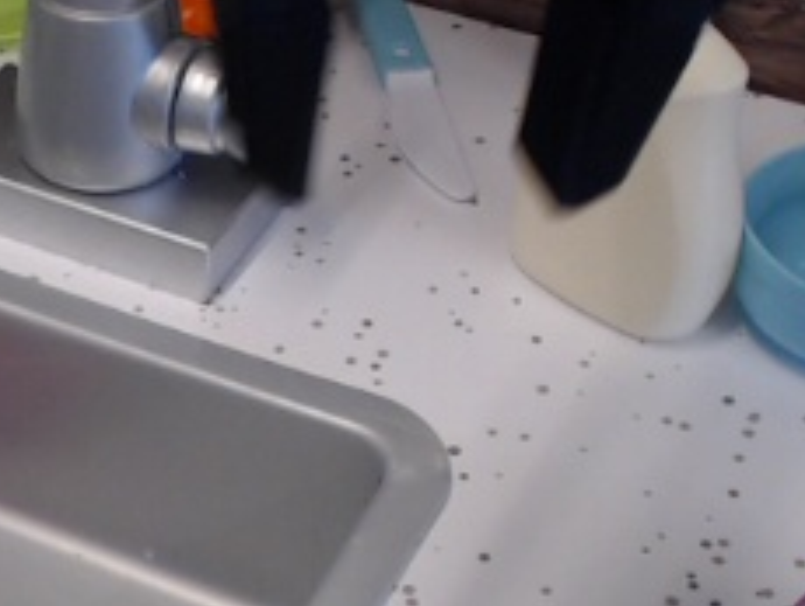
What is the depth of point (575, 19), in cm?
36.7
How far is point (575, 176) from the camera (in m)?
0.368
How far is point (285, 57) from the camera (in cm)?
34.1
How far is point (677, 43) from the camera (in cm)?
35.0
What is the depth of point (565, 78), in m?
0.372
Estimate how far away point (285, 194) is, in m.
0.360
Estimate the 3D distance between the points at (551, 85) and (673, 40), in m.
0.032
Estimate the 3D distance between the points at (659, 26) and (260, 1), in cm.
6.7
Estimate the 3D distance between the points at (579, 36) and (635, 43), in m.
0.018
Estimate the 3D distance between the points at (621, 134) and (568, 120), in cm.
1.2
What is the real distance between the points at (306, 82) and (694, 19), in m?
0.065
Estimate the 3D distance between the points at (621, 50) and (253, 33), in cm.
6.2
